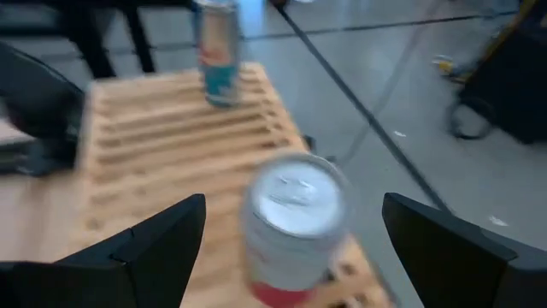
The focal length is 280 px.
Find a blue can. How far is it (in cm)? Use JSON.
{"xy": [217, 29], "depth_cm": 30.2}
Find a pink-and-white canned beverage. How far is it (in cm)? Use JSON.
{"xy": [295, 209], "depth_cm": 14.6}
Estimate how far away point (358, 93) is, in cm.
210.6
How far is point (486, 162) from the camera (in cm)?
172.2
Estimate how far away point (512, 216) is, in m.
1.486
